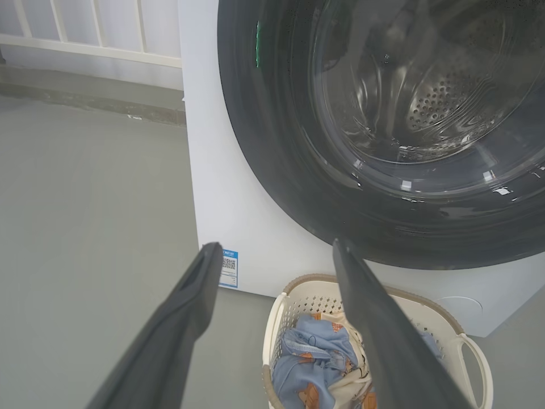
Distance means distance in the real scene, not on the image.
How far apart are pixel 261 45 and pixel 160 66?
1.089 meters

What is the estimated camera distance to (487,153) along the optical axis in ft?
1.109

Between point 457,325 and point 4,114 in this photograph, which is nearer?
point 457,325

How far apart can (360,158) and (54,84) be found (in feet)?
4.627

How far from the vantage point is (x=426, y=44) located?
0.289 m

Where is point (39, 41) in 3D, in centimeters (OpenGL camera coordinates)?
(-93.9, 65.7, -109.2)

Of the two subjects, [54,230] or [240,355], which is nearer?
[240,355]

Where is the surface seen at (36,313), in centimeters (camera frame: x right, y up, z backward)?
(-43.5, -20.1, -51.8)

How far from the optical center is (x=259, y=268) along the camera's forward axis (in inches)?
20.28

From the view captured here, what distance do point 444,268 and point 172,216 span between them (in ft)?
2.098

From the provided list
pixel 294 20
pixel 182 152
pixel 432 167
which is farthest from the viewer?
pixel 182 152

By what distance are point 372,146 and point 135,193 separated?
2.323ft

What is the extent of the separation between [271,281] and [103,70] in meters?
1.242

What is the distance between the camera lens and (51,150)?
0.975 m

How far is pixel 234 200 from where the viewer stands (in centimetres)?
42.6

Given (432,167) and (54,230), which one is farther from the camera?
(54,230)

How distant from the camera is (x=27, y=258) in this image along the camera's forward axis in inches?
24.06

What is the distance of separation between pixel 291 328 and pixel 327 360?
0.075 metres

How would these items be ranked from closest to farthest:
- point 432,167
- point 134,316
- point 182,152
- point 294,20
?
point 294,20 → point 432,167 → point 134,316 → point 182,152

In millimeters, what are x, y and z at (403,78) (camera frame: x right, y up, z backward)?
(152, 148, -315)

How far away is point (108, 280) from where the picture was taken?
1.933ft

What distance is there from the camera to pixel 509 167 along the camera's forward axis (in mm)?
321

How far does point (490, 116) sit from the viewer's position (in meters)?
0.321
